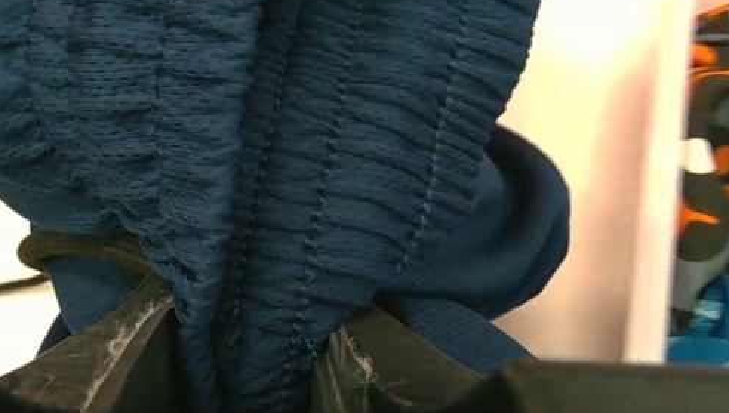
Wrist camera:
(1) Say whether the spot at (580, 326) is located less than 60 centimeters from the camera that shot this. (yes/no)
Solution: yes
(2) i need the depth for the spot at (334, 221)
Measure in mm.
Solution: 96 millimeters
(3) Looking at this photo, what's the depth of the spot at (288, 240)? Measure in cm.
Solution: 9.6 centimeters
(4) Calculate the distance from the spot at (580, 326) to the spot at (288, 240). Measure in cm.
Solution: 30.1 centimeters
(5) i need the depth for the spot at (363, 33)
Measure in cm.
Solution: 10.1 centimeters
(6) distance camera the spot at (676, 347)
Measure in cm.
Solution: 28.1 centimeters
